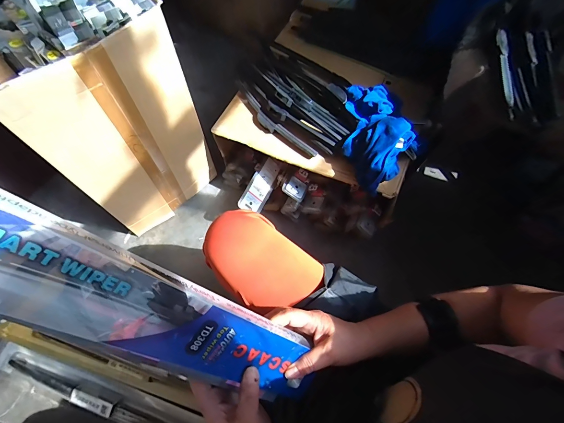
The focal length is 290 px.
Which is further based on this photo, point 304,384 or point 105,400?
point 105,400

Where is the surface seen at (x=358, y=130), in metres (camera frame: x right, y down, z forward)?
(0.191, -0.203, 0.718)

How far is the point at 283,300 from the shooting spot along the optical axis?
0.418 metres

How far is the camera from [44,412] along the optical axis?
0.715m

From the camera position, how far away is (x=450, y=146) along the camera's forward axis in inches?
34.47

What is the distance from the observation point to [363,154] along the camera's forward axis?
67.8 cm

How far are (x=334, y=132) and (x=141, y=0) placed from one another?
1.581 feet

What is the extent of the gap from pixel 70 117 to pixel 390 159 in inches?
25.46

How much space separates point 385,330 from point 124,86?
0.611 metres

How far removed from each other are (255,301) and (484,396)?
11.21 inches

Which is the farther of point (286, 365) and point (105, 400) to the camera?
point (105, 400)

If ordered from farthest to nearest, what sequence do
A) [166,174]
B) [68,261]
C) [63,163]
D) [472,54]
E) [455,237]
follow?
[455,237], [166,174], [472,54], [63,163], [68,261]

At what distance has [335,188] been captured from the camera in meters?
0.846

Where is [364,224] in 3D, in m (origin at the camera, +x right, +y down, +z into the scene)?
(0.239, 0.038, 0.827)

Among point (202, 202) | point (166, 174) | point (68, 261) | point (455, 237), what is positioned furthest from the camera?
point (455, 237)

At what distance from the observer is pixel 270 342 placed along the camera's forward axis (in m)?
0.298

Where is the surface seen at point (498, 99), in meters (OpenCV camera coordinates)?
(0.434, -0.225, 0.577)

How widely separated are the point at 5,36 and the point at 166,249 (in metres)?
0.582

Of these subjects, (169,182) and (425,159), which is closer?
(169,182)

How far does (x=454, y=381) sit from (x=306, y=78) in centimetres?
77.3

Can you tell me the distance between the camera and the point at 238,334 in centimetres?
27.5

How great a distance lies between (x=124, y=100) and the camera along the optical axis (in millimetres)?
569

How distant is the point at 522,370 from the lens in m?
0.216
